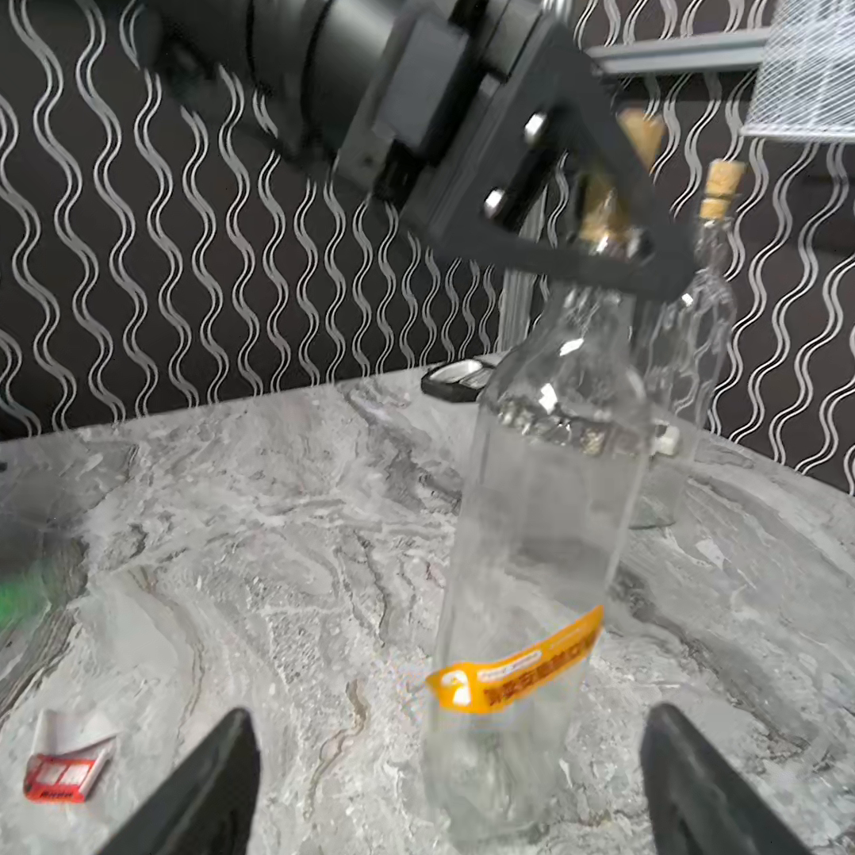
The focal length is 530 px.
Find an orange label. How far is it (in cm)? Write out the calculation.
Pixel: (474, 689)
Endpoints: (438, 702), (596, 639)
Span in pixels = √((596 − 438)² + (702 − 639)²) = 170 px
Physical span ≈ 6.8 cm
Depth = focal length × physical span ÷ span in pixels = 530 × 6.8 ÷ 170 = 21.2 cm
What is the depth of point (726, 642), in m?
0.369
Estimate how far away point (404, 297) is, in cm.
80.9
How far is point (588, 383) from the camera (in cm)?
17.5
